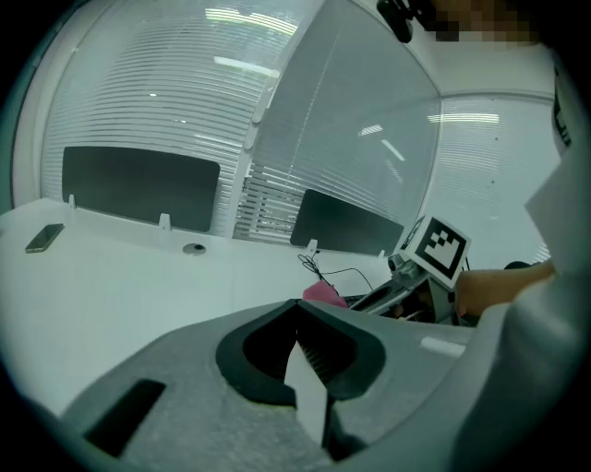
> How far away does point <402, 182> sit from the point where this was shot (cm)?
73.5cm
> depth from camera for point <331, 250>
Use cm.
67.8cm
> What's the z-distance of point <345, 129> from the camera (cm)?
50.9cm
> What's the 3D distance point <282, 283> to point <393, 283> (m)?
0.262m
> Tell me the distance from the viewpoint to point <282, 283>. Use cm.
35.3cm
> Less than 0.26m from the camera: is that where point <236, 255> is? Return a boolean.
false
